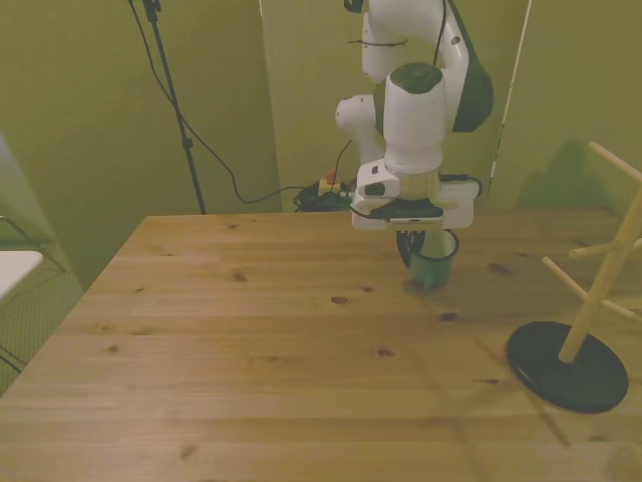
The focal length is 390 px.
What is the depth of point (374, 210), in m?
0.647
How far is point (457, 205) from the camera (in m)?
0.618
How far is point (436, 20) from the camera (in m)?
0.648
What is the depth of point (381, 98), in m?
0.578
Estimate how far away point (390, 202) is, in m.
0.627
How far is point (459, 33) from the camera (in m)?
0.626
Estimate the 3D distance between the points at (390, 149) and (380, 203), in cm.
10.1
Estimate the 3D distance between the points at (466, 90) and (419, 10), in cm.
19.1
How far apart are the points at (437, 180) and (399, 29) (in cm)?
30.6
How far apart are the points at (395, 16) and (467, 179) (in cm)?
31.6
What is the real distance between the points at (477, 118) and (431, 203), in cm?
14.0
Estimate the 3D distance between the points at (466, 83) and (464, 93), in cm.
1.5
